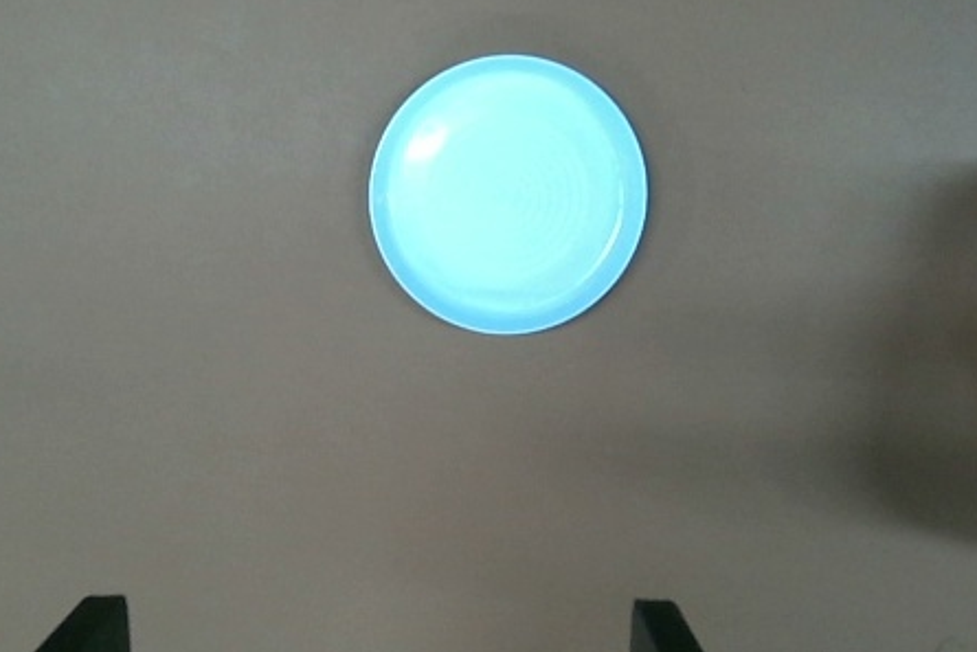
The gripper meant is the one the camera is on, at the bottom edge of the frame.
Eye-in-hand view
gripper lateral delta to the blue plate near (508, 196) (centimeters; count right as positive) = +6.1
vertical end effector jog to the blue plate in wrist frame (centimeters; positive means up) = +11.3
